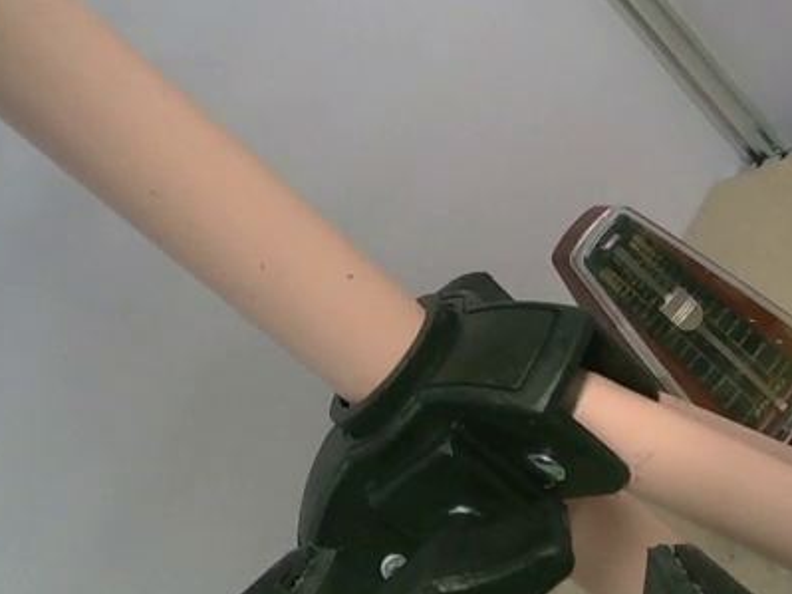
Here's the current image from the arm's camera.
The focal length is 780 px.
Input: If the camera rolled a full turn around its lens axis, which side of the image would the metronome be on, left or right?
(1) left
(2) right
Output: 2
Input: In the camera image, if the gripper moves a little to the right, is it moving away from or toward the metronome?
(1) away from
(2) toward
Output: 2
